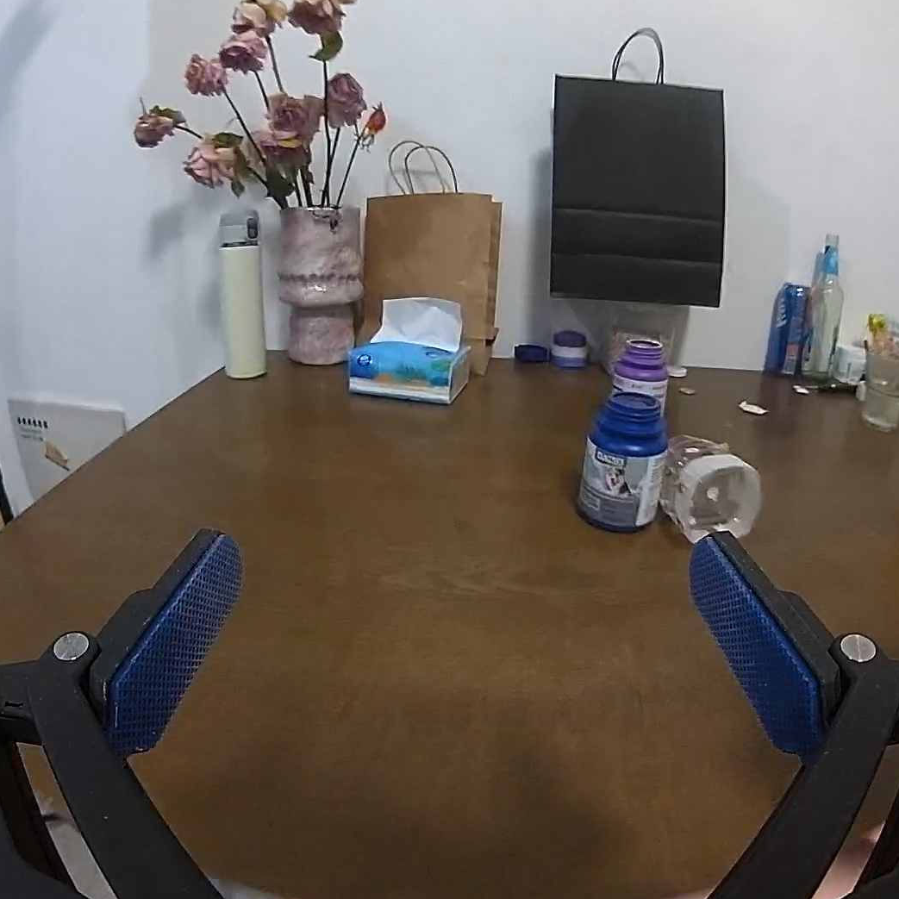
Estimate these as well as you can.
Prompt: Relative to the blue bottle located at (627, 443), does the cup belong to the foreground or the background of the shot?
Response: the background

Prompt: If this image were rotated 180 degrees, on which side of the cup would the blue bottle located at (627, 443) be, left or right?
Response: right

Prompt: At a constant speed, which of the blue bottle located at (627, 443) or the cup would the camera reach sooner if heading straight for it?
Response: the blue bottle

Prompt: In Hebrew reading order, which of the cup or the blue bottle located at (627, 443) would be read last?
Response: the blue bottle

